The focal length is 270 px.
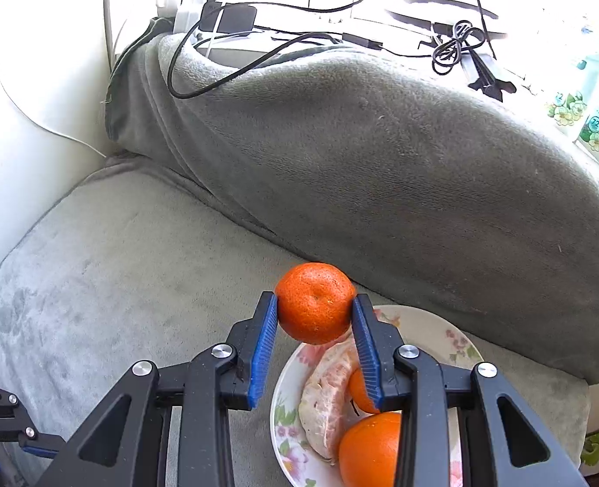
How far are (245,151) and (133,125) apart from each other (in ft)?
0.793

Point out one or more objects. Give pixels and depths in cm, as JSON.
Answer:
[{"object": "small orange tangerine", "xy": [315, 308], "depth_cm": 11.4}, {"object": "floral plate", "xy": [445, 336], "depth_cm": 19.5}, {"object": "big cushion", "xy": [397, 166], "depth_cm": 14.9}]

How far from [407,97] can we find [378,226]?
0.097m

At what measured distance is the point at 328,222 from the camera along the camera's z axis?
21.7 cm

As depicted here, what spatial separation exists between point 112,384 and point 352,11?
110.6 centimetres

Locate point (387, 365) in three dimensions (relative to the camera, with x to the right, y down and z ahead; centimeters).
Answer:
(2.7, 3.8, 7.4)

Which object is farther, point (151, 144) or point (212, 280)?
point (151, 144)

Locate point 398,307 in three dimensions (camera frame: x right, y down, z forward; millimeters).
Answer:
(81, 54, 207)

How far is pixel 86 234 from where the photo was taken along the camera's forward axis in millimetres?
273

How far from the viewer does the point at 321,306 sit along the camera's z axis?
0.375ft

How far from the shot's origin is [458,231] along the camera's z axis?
16.3 centimetres

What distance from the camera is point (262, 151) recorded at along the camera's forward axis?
19.3 centimetres

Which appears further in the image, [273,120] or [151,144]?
[151,144]

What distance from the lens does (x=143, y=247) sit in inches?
10.61

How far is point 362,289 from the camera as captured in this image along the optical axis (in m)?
0.255

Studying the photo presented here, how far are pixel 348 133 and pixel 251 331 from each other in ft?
0.407

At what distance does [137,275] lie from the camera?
247 mm
